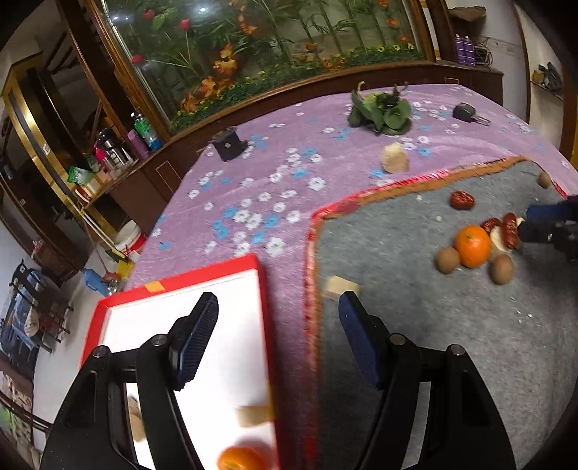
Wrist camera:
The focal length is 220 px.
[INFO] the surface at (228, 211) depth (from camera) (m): 0.330
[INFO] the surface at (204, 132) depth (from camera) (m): 1.205
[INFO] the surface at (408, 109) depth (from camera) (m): 0.285
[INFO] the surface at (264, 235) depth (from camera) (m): 0.265
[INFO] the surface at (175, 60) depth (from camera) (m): 0.916
